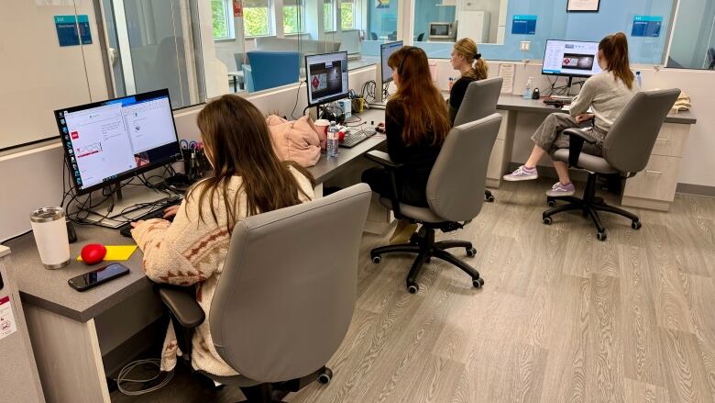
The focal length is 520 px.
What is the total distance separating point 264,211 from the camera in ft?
4.70

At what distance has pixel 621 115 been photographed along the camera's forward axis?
3.14 m

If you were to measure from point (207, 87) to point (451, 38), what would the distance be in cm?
292

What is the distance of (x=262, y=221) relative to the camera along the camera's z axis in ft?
3.67

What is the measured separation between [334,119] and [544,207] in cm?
182

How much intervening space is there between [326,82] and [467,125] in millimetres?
1293

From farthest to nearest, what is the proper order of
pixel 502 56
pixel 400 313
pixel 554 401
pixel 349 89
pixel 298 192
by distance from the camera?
pixel 502 56 → pixel 349 89 → pixel 400 313 → pixel 554 401 → pixel 298 192

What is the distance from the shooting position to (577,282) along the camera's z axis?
9.50 ft

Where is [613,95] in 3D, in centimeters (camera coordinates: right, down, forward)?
(168, -69, 340)

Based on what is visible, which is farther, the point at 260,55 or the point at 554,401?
the point at 260,55

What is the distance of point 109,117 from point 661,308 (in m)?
2.70

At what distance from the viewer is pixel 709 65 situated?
4062 mm

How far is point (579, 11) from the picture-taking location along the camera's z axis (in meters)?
4.59

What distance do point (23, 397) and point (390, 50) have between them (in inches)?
135

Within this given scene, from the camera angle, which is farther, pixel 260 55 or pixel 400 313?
pixel 260 55

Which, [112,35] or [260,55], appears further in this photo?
[260,55]

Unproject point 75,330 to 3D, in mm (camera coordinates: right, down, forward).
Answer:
(-769, 353, 1416)

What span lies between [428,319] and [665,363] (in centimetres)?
103

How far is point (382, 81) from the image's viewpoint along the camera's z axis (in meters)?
4.18

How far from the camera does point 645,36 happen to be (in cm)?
448

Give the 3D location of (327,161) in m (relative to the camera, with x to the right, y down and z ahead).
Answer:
(-0.15, -0.21, 2.65)

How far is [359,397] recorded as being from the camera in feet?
6.64

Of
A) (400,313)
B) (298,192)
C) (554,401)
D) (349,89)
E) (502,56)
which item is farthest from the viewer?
(502,56)
